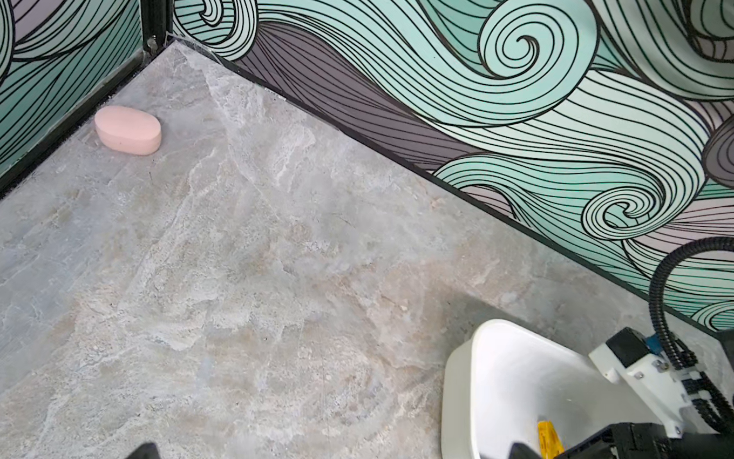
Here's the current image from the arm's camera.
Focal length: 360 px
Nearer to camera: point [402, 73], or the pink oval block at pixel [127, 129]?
The pink oval block at pixel [127, 129]
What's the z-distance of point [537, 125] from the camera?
20.9in
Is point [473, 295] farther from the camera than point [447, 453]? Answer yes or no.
Yes
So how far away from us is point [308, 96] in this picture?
21.6in
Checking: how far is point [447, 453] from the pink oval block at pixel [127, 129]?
16.8in
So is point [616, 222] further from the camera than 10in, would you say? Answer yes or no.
Yes
